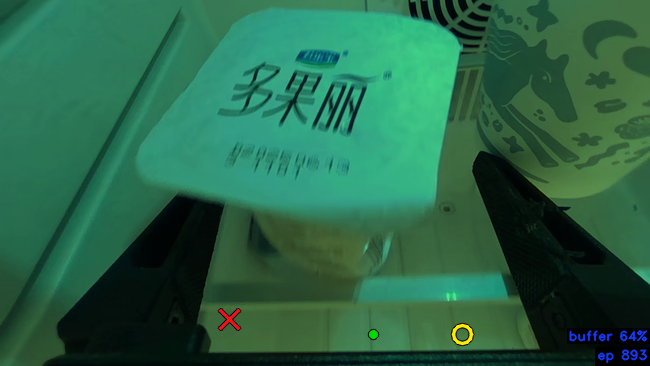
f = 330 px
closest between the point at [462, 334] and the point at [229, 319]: the point at [462, 334]
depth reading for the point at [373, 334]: 0.236 metres
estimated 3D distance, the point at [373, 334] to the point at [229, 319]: 0.116 metres
